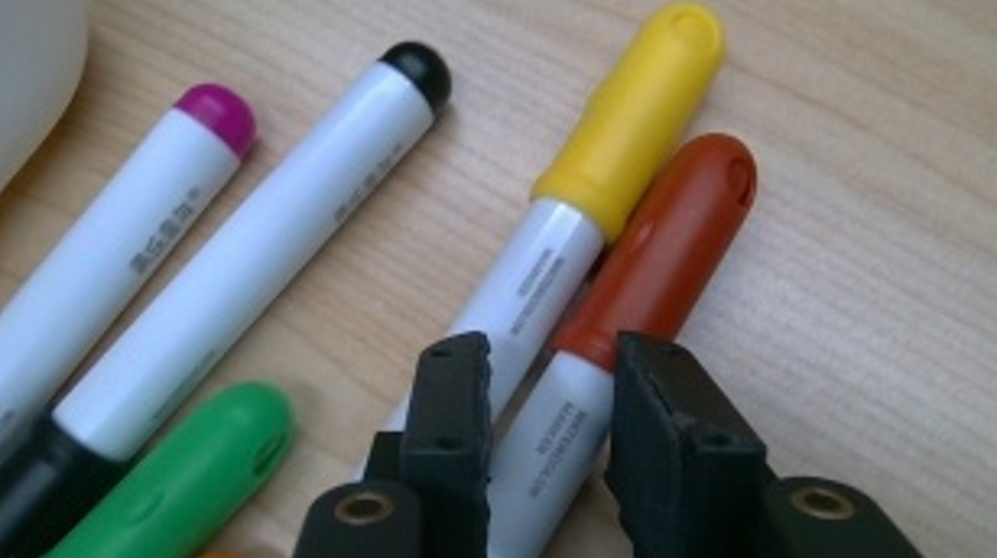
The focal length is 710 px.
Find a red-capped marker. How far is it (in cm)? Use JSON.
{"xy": [654, 244], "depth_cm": 11.5}
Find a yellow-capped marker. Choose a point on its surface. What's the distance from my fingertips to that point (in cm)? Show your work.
Where the fingertips would meet: at (545, 382), depth ≈ 11.2 cm
Yellow-capped marker: at (631, 105), depth ≈ 12.0 cm
Forward = object depth - fingertip depth = 12.0 - 11.2 = 0.8 cm
Right of the fingertips ≈ 1.5 cm
Down from the fingertips ≈ -4.7 cm
Straight-line distance = sqrt(forward^2 + right^2 + down^2) = sqrt(0.8^2 + 1.5^2 + (-4.7)^2) = 5.0 cm
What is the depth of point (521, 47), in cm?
14.0
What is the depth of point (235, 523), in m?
0.120
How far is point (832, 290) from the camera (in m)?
0.125
